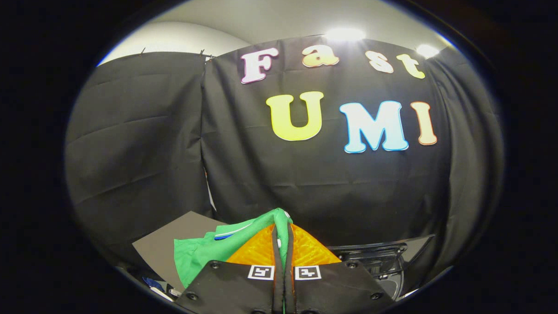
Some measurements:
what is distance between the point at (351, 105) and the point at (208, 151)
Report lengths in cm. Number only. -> 92.1
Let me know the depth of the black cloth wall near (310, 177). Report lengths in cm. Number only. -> 82.6
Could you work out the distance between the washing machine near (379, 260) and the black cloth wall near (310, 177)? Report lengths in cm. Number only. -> 64.8
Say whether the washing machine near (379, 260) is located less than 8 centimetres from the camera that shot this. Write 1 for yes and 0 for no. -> 0
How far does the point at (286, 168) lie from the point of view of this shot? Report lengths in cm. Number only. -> 87.0
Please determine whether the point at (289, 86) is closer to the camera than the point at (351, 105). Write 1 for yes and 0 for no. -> 0
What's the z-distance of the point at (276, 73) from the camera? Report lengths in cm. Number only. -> 83.1
